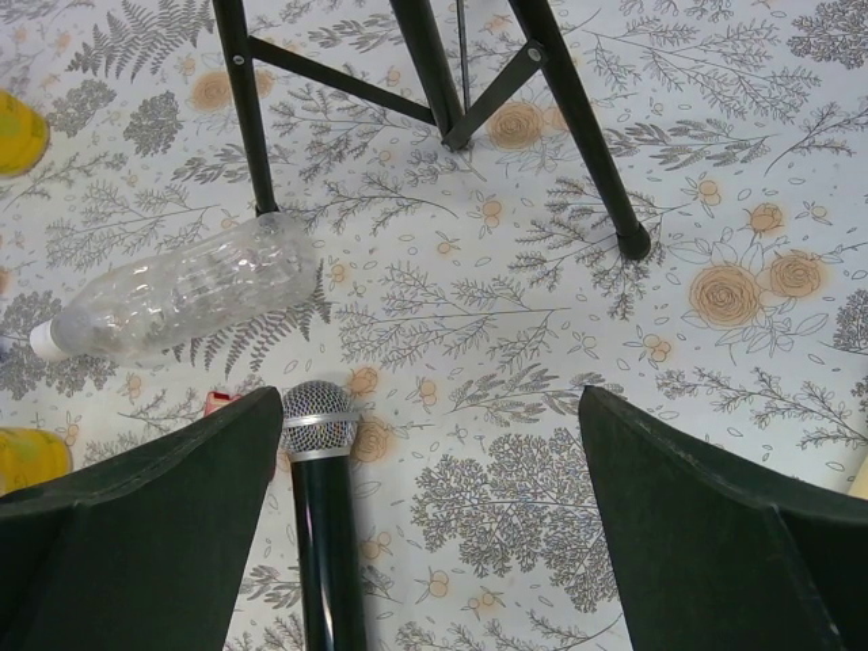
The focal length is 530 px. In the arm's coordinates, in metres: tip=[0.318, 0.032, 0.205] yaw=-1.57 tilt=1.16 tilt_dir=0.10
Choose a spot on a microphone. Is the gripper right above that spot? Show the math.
Microphone: pixel (320, 421)
Where the gripper would land: (503, 444)
Offset right in the image ≈ -0.100 m
Offset up in the image ≈ 0.012 m
Image right, in the arm's axes = (cos(yaw), sin(yaw)) = (cos(-1.57), sin(-1.57)) = (0.001, -1.000)
Image up, in the arm's axes = (-sin(yaw), cos(yaw)) = (1.000, 0.001)
Move = offset right × image right + offset up × image up = -0.100 × (0.001, -1.000) + 0.012 × (1.000, 0.001) = (0.012, 0.100) m
Goal = tip + move = (0.318, 0.032) + (0.012, 0.100) = (0.330, 0.132) m
Distance to move = √(0.012² + 0.100²) = 0.101 m
Lined up (within 0.02 m)? 0.101 ≥ 0.02, so no
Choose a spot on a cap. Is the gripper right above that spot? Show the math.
Cap: pixel (44, 345)
Where the gripper would land: (503, 444)
Offset right in the image ≈ -0.320 m
Offset up in the image ≈ 0.070 m
Image right, in the arm's axes = (cos(yaw), sin(yaw)) = (cos(-1.57), sin(-1.57)) = (0.001, -1.000)
Image up, in the arm's axes = (-sin(yaw), cos(yaw)) = (1.000, 0.001)
Move = offset right × image right + offset up × image up = -0.320 × (0.001, -1.000) + 0.070 × (1.000, 0.001) = (0.070, 0.320) m
Goal = tip + move = (0.318, 0.032) + (0.070, 0.320) = (0.388, 0.352) m
Distance to move = √(0.070² + 0.320²) = 0.328 m
Lined up (within 0.02 m)? 0.328 ≥ 0.02, so no
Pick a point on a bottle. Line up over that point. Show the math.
Bottle: pixel (149, 305)
Where the gripper would land: (503, 444)
Offset right in the image ≈ -0.223 m
Offset up in the image ≈ 0.088 m
Image right, in the arm's axes = (cos(yaw), sin(yaw)) = (cos(-1.57), sin(-1.57)) = (0.001, -1.000)
Image up, in the arm's axes = (-sin(yaw), cos(yaw)) = (1.000, 0.001)
Move = offset right × image right + offset up × image up = -0.223 × (0.001, -1.000) + 0.088 × (1.000, 0.001) = (0.088, 0.223) m
Goal = tip + move = (0.318, 0.032) + (0.088, 0.223) = (0.406, 0.255) m
Distance to move = √(0.088² + 0.223²) = 0.240 m
Lined up before moving (within 0.02 m)? 0.240 ≥ 0.02, so no
